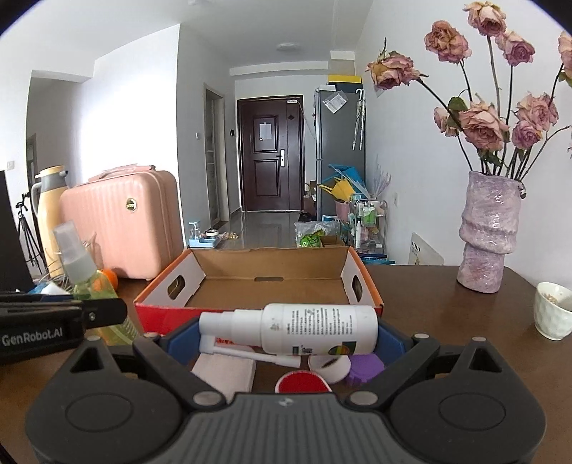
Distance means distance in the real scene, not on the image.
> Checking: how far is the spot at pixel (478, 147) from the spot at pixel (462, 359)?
Roughly 1.2 ft
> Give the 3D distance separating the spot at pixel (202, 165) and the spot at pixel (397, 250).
Roughly 8.7 ft
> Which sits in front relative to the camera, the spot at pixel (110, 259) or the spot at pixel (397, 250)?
The spot at pixel (110, 259)
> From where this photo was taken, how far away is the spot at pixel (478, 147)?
Roughly 0.9 ft
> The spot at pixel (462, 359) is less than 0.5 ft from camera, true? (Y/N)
Y
